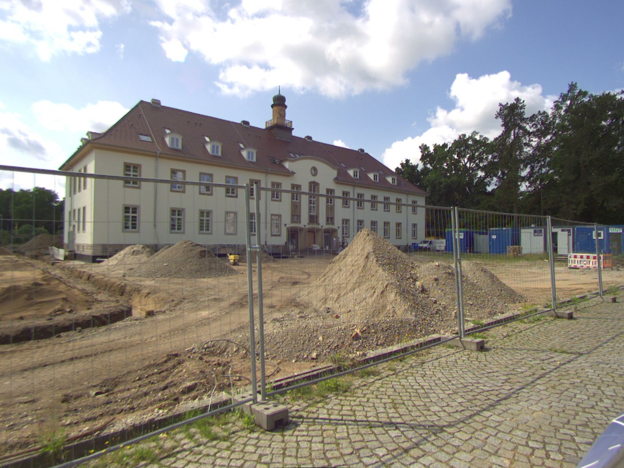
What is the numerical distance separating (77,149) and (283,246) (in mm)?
22978

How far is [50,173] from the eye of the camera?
2537 mm

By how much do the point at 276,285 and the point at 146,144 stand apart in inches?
1046

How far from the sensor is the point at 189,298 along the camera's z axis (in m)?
13.3

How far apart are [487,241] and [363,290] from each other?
3971 centimetres

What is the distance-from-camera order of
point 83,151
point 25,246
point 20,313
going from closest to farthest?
1. point 20,313
2. point 83,151
3. point 25,246

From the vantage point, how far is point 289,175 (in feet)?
154

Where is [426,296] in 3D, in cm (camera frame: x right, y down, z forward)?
(266, 139, 897)

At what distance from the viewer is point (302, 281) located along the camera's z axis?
19240 mm

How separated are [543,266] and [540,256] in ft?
12.2

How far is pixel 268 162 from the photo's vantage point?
152ft

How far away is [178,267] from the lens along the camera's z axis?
2116 cm

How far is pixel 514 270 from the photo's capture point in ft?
91.6

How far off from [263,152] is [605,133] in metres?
44.3

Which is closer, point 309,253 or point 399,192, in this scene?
point 309,253

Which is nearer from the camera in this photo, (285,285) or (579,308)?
(579,308)

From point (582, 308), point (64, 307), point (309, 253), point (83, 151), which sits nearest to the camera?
point (582, 308)

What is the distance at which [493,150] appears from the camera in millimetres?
71468

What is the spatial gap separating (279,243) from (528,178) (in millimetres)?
44863

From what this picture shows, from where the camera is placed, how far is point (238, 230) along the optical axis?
140ft

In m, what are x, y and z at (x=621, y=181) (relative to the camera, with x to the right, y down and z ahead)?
(39.43, -6.38, 49.05)

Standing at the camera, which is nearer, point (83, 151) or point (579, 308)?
point (579, 308)

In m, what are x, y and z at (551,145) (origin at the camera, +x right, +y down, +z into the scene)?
(37.49, -13.32, 60.25)
